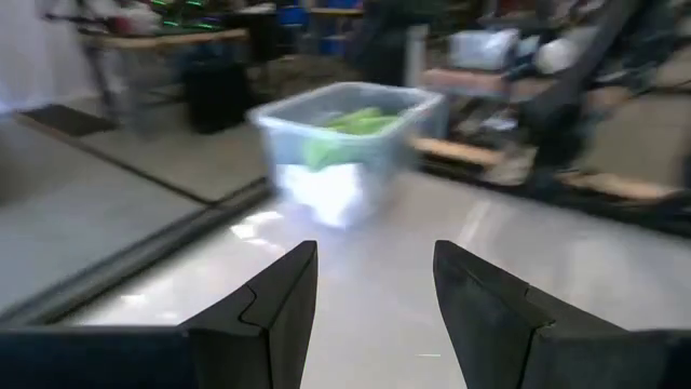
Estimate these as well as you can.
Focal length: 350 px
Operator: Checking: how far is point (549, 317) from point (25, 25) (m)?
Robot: 4.478 m
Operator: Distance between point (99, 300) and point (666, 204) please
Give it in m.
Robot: 0.728 m
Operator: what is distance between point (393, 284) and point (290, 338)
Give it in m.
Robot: 0.348 m
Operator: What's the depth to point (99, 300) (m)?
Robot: 0.374 m
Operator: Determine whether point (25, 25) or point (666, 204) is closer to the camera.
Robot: Point (666, 204)
